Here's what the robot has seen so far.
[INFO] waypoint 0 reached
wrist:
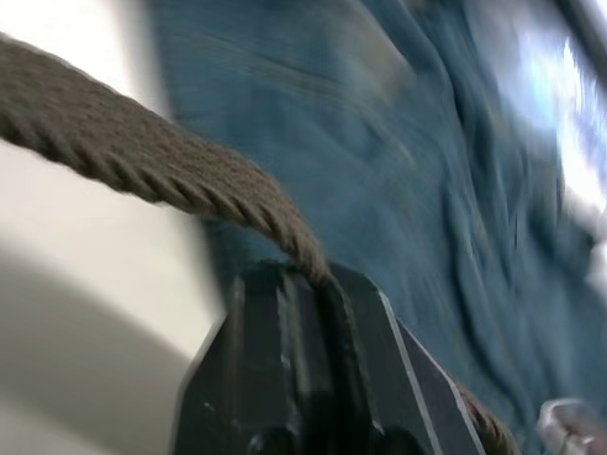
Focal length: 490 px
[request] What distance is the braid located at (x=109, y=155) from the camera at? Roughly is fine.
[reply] 63 mm
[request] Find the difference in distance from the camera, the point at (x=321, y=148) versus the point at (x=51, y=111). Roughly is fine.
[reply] 153 mm
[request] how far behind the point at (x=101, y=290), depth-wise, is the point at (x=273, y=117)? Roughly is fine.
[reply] 79 mm
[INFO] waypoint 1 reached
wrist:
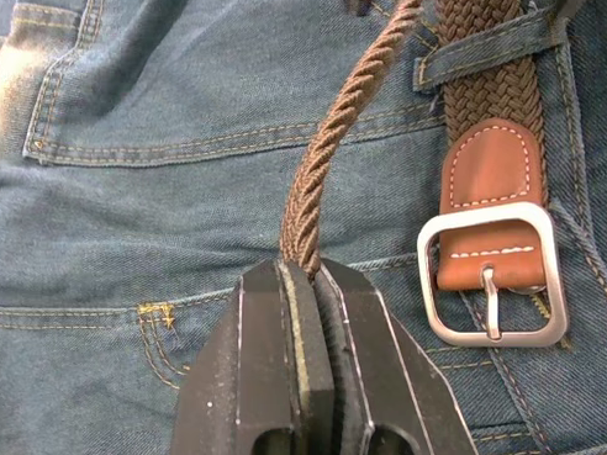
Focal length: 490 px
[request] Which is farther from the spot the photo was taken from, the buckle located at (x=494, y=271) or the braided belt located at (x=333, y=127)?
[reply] The buckle
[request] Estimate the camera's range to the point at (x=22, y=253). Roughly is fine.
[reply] 248 mm
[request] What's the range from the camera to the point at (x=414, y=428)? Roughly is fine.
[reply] 58 mm
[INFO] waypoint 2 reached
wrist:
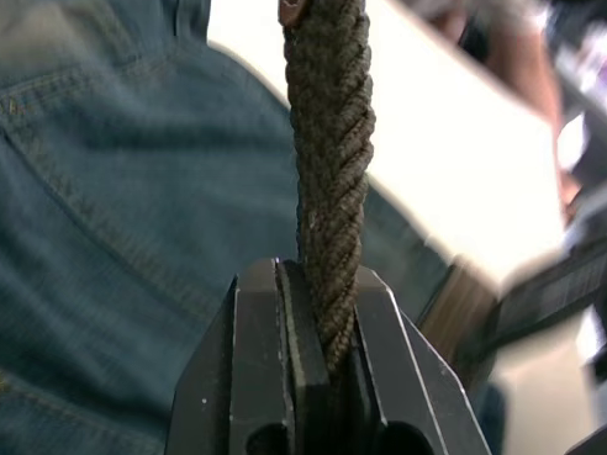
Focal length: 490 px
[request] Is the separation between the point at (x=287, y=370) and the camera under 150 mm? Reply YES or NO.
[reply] YES
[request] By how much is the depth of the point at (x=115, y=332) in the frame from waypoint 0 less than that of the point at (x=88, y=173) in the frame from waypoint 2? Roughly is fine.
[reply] 92 mm
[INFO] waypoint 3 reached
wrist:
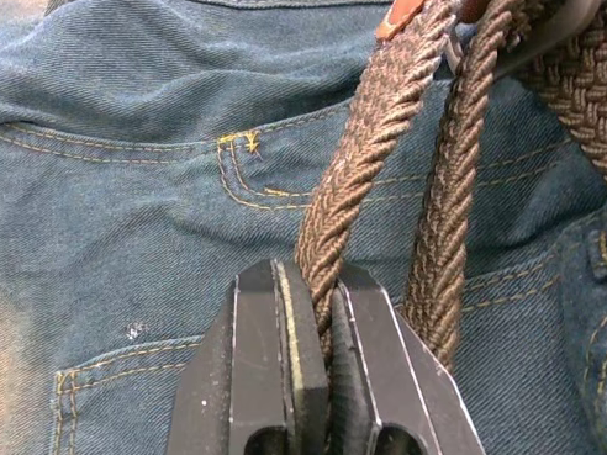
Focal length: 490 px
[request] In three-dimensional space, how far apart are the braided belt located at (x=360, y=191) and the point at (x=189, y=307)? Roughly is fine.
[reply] 92 mm
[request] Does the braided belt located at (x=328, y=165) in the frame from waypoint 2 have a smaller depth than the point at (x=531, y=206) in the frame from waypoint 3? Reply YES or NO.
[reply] YES
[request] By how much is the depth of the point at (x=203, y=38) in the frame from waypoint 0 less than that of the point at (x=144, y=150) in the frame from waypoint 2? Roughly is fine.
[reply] 42 mm
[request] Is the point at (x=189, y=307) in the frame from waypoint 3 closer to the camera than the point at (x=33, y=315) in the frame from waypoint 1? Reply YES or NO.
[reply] YES
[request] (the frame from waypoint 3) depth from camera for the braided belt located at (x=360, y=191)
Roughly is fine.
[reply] 87 mm
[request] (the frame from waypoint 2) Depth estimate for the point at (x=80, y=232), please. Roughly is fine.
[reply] 194 mm
